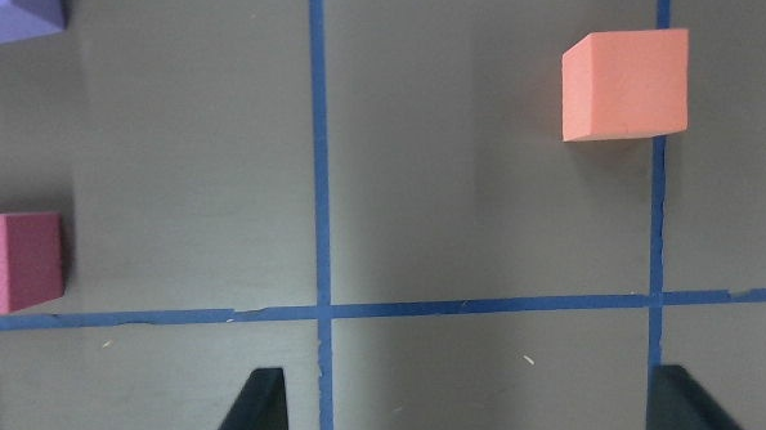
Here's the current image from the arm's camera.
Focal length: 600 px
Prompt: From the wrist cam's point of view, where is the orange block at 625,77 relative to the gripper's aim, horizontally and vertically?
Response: Right: 106 mm, then up: 88 mm.

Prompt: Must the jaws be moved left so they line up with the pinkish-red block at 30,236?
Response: Yes.

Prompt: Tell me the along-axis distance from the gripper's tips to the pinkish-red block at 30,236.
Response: 221 mm.

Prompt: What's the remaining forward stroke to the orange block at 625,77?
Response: 230 mm.

